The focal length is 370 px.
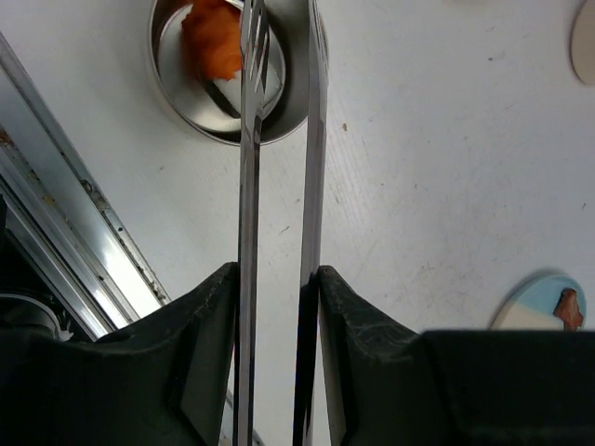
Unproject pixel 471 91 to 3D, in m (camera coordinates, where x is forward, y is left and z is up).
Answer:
(0.383, -0.192, 0.143)

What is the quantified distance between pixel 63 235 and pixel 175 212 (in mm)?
83

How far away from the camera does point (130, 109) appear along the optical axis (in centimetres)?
26.4

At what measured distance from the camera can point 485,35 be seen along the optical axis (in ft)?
1.223

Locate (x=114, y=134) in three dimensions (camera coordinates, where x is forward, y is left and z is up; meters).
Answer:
(0.263, 0.128, 0.067)

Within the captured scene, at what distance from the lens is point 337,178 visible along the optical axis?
1.130 ft

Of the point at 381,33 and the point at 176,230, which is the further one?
the point at 381,33

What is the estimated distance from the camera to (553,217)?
0.487 m

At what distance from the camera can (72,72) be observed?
24.5 centimetres

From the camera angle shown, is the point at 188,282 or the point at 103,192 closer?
the point at 103,192

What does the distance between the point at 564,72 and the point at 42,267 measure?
1.896 ft

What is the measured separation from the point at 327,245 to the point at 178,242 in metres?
0.141

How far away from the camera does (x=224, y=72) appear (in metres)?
0.252

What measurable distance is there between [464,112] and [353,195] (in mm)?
156

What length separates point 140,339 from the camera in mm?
69

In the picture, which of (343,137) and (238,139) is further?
(343,137)

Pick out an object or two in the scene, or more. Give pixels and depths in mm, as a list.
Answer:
- metal rail (85, 205): 273 mm

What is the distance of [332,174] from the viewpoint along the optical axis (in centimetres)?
34.1
